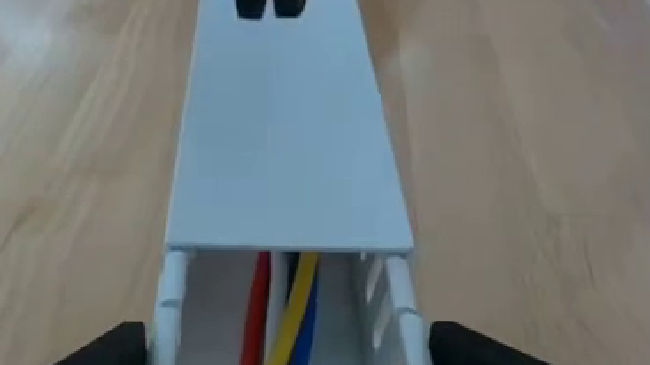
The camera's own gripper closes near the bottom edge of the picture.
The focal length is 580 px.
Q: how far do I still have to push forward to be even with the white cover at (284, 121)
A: 4.8 cm
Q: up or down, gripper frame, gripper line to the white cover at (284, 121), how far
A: up 3.6 cm
